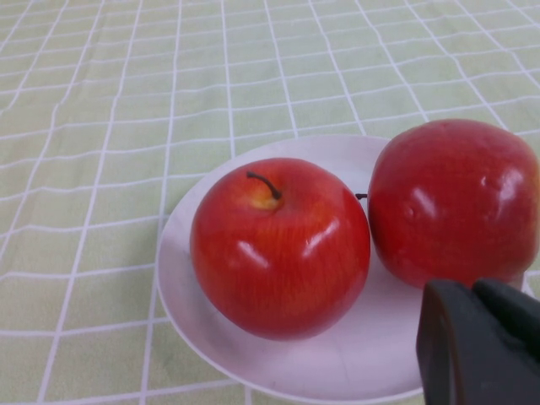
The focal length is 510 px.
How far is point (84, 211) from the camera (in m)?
0.334
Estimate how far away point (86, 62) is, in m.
0.500
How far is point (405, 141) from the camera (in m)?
0.240
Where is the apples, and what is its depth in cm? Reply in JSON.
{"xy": [278, 245], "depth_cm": 19.9}
